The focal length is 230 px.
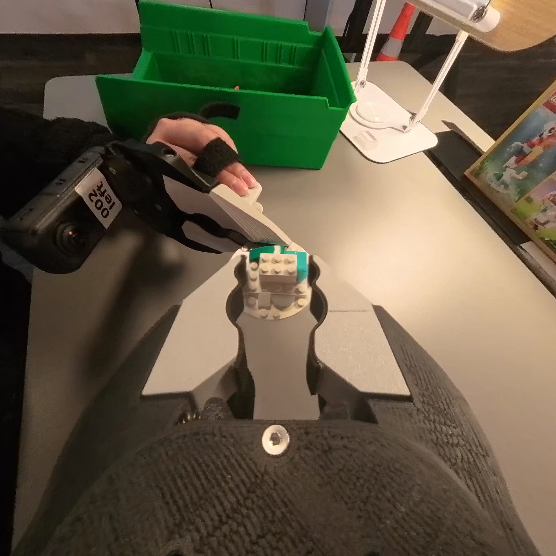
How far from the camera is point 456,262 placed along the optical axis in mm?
310

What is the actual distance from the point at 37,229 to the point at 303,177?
30.3 cm

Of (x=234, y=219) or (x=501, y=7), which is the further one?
(x=501, y=7)

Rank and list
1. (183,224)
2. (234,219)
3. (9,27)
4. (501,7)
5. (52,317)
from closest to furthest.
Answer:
(234,219), (183,224), (52,317), (501,7), (9,27)

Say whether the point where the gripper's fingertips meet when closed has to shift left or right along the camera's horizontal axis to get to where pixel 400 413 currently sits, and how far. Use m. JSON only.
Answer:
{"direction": "right", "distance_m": 0.031}

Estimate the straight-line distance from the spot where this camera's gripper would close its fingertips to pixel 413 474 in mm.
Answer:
123

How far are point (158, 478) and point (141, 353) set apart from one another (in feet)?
0.128

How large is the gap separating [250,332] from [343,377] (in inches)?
7.15

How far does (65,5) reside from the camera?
5.403ft

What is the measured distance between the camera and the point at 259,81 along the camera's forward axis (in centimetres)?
41.1

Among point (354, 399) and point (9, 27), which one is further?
point (9, 27)

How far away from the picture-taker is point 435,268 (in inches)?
11.90

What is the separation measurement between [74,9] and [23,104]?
2.867 ft

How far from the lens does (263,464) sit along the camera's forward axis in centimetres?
4.7

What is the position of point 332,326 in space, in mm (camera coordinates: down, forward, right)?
(18, 84, 19)

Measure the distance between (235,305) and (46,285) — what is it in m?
0.256

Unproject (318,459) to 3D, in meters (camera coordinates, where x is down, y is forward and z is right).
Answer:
(0.037, 0.047, 0.008)

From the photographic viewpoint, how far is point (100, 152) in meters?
0.181

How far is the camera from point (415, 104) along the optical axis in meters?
0.486

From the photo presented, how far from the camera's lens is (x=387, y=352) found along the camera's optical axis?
7.4 centimetres

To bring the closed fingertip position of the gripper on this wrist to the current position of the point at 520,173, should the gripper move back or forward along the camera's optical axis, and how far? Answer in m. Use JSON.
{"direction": "forward", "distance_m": 0.177}

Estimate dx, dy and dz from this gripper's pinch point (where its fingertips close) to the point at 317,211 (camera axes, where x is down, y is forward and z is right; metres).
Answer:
(-0.079, 0.171, 0.055)

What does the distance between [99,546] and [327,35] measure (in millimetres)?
536

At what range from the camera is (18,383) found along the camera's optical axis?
0.197 meters

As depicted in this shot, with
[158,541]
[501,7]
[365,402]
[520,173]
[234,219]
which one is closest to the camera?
[158,541]

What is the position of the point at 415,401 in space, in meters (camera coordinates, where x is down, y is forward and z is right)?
(0.032, 0.061, 0.036)

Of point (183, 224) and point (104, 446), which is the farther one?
point (183, 224)
